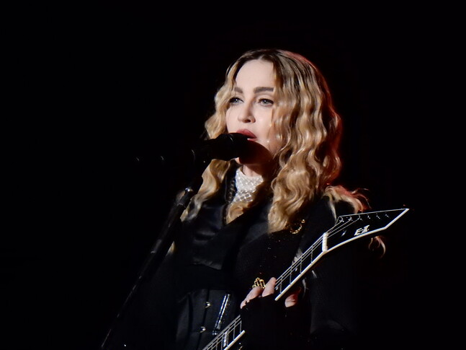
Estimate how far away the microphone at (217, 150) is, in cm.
499.7
